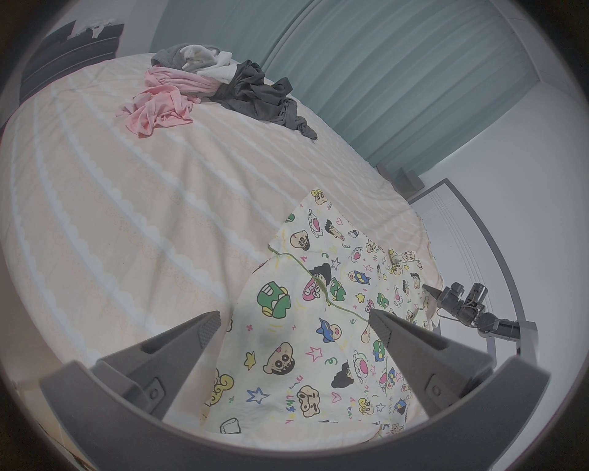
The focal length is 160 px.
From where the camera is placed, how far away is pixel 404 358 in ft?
0.167

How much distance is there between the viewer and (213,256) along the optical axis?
188 millimetres

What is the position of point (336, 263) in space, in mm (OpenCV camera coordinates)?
(85, 57, 311)

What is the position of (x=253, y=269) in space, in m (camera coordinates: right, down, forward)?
(-0.055, 0.047, 0.213)

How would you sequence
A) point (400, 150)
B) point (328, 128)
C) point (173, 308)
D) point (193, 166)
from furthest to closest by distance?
point (400, 150) > point (328, 128) > point (193, 166) > point (173, 308)

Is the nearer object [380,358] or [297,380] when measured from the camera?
[297,380]

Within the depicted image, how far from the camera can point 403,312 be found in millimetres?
381

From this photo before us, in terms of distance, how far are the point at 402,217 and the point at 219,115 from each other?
2.690ft

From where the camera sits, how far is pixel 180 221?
181 millimetres

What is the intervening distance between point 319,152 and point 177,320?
2.143 feet

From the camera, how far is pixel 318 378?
17.7 cm

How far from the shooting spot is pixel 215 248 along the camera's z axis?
0.194 meters

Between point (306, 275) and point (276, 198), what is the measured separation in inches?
6.23

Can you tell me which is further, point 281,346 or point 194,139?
point 194,139

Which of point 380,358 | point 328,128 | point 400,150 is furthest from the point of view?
point 400,150

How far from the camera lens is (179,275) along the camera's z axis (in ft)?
0.508

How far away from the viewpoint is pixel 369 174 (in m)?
0.887

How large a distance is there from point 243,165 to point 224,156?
0.041m

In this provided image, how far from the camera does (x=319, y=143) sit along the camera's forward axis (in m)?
0.644

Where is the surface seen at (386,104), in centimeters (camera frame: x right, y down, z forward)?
(75.2, -105.9, 93.3)

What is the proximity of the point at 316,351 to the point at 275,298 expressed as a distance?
4.00 inches

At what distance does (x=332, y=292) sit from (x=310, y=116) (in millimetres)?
973
